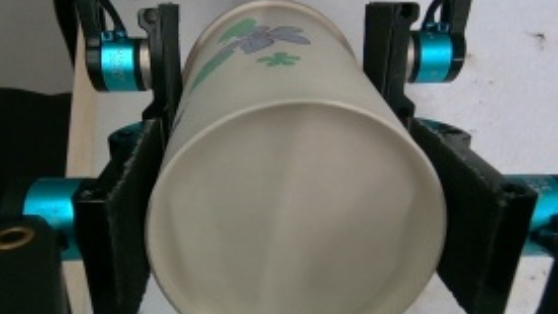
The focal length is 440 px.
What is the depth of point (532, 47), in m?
0.26
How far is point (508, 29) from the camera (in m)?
0.26
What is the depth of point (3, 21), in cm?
98.6
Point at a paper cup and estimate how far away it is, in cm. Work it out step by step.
Pixel: (299, 211)
Edges: (154, 272), (389, 112)
Span in pixels = √((389 − 154)² + (272 − 112)²) = 284 px
True span ≈ 5.1 cm
Depth = focal length × true span ÷ span in pixels = 440 × 5.1 ÷ 284 = 7.9 cm
